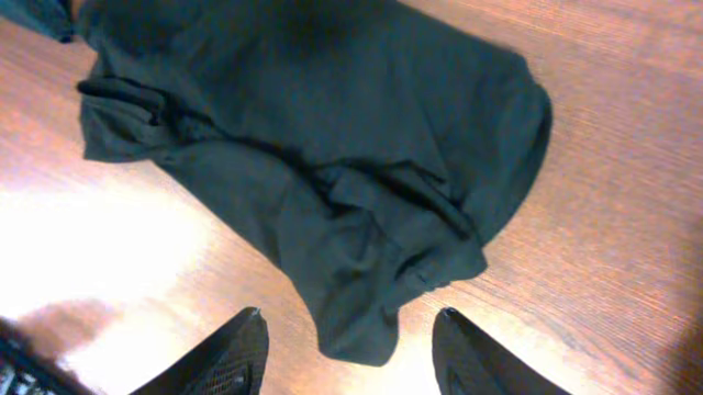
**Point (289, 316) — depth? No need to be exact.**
385 mm

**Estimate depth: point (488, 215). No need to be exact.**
341 mm

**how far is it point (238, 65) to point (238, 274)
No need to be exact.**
240 mm

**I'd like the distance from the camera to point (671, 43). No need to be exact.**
336 mm

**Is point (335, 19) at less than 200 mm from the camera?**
no

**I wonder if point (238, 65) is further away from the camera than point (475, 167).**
yes

